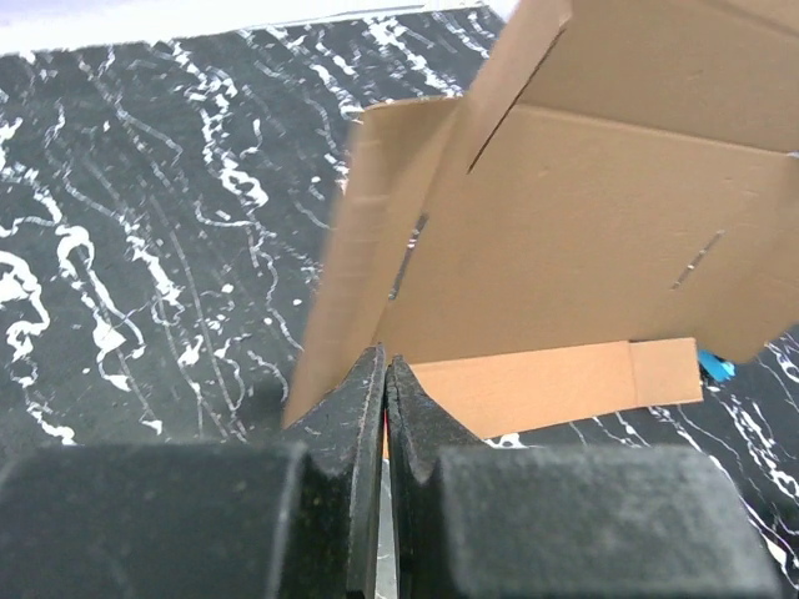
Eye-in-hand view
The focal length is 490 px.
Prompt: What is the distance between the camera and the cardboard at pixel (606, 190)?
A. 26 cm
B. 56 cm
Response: A

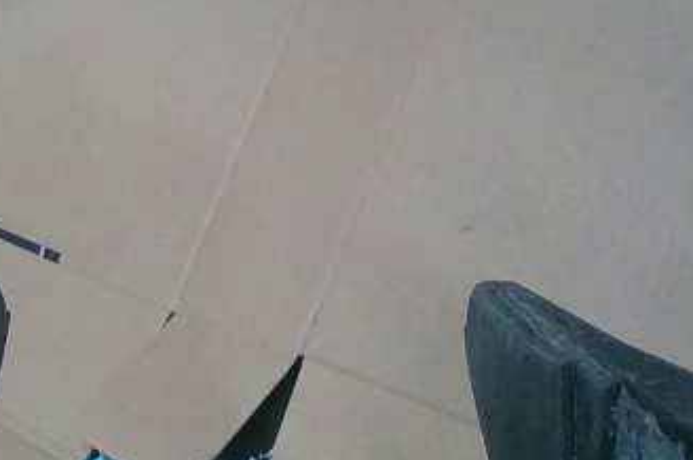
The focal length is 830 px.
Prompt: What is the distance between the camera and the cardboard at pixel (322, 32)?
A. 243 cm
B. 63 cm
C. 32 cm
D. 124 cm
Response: C

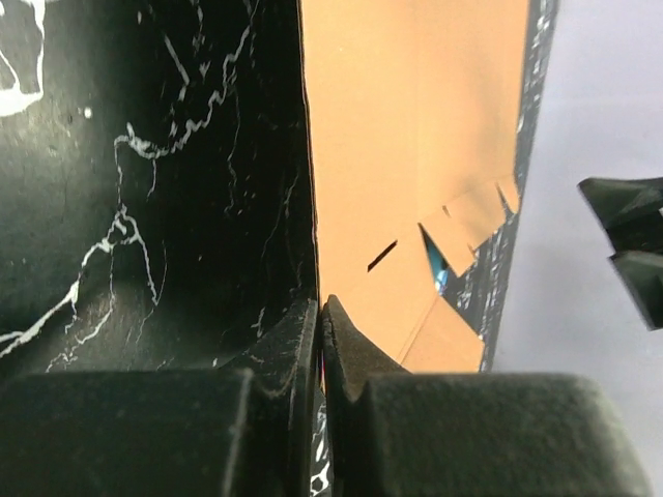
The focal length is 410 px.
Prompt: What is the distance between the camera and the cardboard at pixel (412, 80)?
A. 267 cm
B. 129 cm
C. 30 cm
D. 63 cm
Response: C

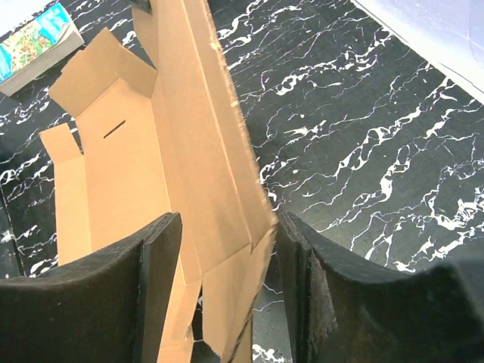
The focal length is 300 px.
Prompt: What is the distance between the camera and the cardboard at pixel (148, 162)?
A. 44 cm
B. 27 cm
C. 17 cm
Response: A

